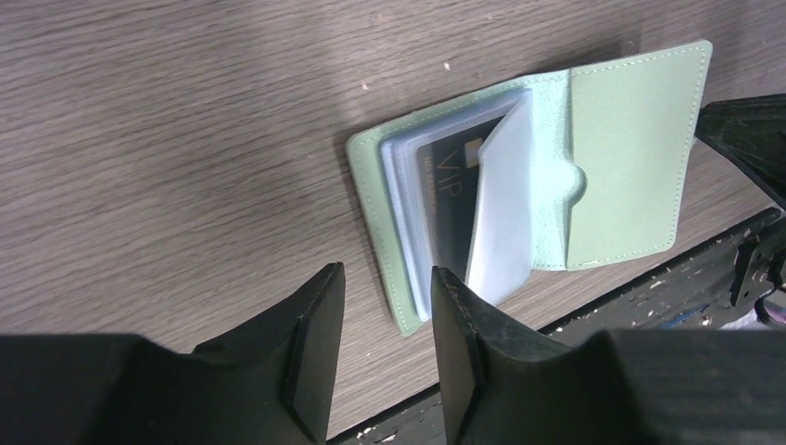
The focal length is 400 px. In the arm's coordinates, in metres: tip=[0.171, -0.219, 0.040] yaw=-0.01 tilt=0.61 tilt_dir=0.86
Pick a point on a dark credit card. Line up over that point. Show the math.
Dark credit card: at (449, 167)
Spot straight below the gripper: (358, 241)
Error right in the image ≈ 0.036 m
Error up in the image ≈ 0.032 m
Image right, in the arm's axes = (cos(yaw), sin(yaw)) = (cos(-0.01), sin(-0.01)) = (1.000, -0.010)
Image up, in the arm's axes = (-sin(yaw), cos(yaw)) = (0.010, 1.000)
Move = error right × image right + error up × image up = 0.036 × (1.000, -0.010) + 0.032 × (0.010, 1.000) = (0.036, 0.032) m
Goal = tip + move = (0.171, -0.219) + (0.036, 0.032) = (0.207, -0.187) m
Distance to move = √(0.036² + 0.032²) = 0.048 m
Already lined up (within 0.02 m)? 0.048 ≥ 0.02, so no
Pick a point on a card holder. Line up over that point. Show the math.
Card holder: at (613, 110)
Spot straight below the gripper: (358, 241)
Error right in the image ≈ 0.106 m
Error up in the image ≈ 0.053 m
Image right, in the arm's axes = (cos(yaw), sin(yaw)) = (cos(-0.01), sin(-0.01)) = (1.000, -0.010)
Image up, in the arm's axes = (-sin(yaw), cos(yaw)) = (0.010, 1.000)
Move = error right × image right + error up × image up = 0.106 × (1.000, -0.010) + 0.053 × (0.010, 1.000) = (0.107, 0.052) m
Goal = tip + move = (0.171, -0.219) + (0.107, 0.052) = (0.278, -0.167) m
Distance to move = √(0.107² + 0.052²) = 0.119 m
Already lined up (within 0.02 m)? 0.119 ≥ 0.02, so no
